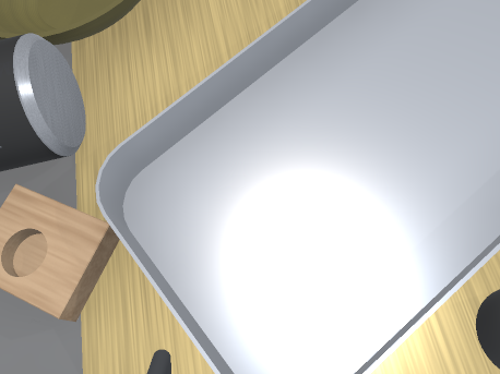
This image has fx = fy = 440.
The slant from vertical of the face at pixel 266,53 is 0°.
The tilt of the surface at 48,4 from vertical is 90°.
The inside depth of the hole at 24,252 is 1.0 centimeters.
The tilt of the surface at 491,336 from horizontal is 90°.
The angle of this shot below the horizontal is 67°.
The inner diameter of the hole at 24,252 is 2.5 centimeters.
